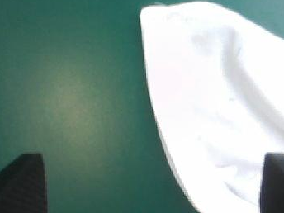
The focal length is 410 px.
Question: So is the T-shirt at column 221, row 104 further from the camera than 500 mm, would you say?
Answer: No.

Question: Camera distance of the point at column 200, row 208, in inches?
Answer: Approximately 10.1 in.

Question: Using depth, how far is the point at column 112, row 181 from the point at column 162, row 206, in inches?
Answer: Approximately 1.4 in.

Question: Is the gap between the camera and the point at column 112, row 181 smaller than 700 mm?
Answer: Yes.

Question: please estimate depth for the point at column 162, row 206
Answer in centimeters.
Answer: Approximately 27.2 cm.

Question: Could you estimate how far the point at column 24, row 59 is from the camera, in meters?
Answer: Approximately 0.269 m.

